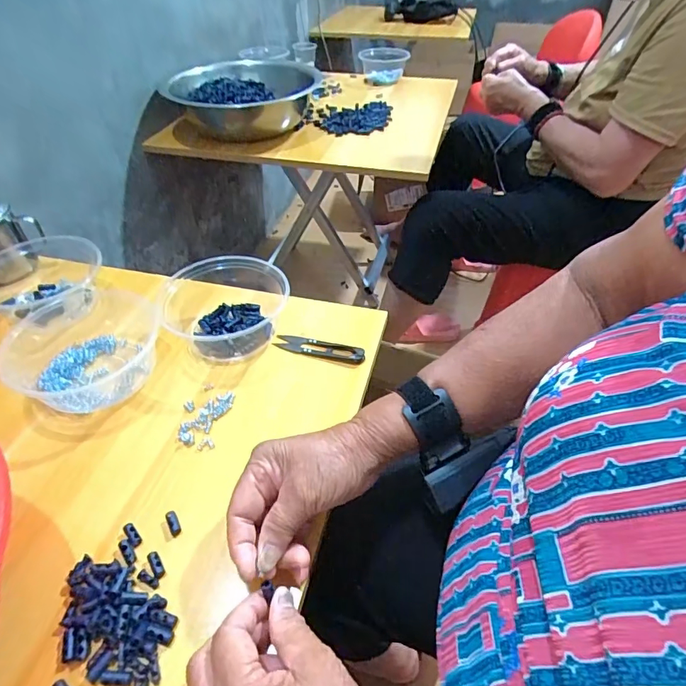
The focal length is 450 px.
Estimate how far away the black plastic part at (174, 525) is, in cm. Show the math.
Opposite edges: (169, 511), (177, 536)
True size ≈ 2.1 cm
Apparent size = √((177 − 169)² + (536 − 511)²) = 26 px
Depth = focal length × true size ÷ apparent size = 450 × 2.1 ÷ 26 = 36.3 cm
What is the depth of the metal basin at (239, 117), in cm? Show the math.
Opposite edges: (159, 86), (319, 85)
True size ≈ 32.9 cm
Apparent size = √((319 − 159)² + (86 − 85)²) = 160 px
Depth = focal length × true size ÷ apparent size = 450 × 32.9 ÷ 160 = 92.5 cm
